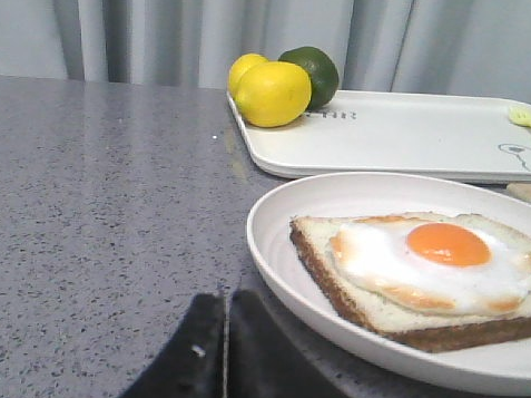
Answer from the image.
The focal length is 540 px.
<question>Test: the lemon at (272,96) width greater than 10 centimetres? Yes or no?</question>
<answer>No</answer>
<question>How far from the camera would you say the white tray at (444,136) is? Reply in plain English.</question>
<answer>I'd estimate 56.0 centimetres.</answer>
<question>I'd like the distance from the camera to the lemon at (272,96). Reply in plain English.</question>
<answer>51.1 centimetres or so.</answer>
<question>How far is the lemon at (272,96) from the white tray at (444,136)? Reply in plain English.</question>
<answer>The distance is about 18.9 centimetres.</answer>
